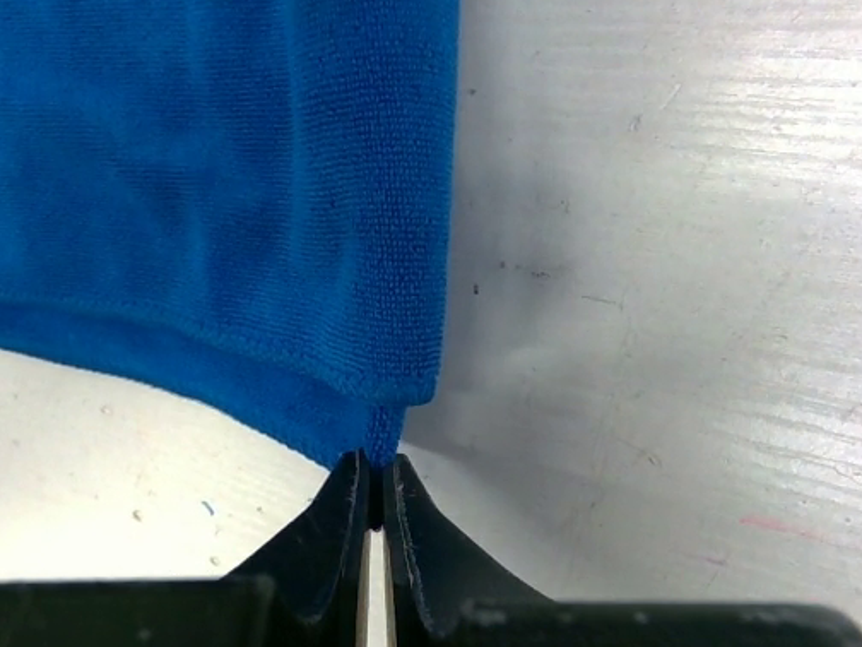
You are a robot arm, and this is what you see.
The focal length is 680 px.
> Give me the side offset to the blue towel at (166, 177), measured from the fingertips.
Left by 2.1 in
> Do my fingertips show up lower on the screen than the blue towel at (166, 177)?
Yes
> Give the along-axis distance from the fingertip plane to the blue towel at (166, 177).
2.8 in
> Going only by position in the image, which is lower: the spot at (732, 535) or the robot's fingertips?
The spot at (732, 535)
